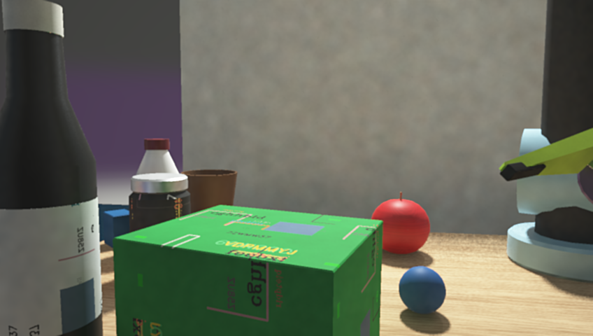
Along the camera's viewing axis, the ball at 422,290 is 35 cm out.
Relative to the camera, the bottle at 45,187 sits at a depth of 23 cm.
From the camera's viewpoint, the farther of the spot at 305,79 and the spot at 298,253 is the spot at 305,79.
Measured from the camera, the spot at 109,234 sits behind the spot at 176,199 by 13 cm.
Of the spot at 215,219 and the spot at 455,289, the one sitting further away is the spot at 455,289.
The spot at 67,282 is at a depth of 24 cm.
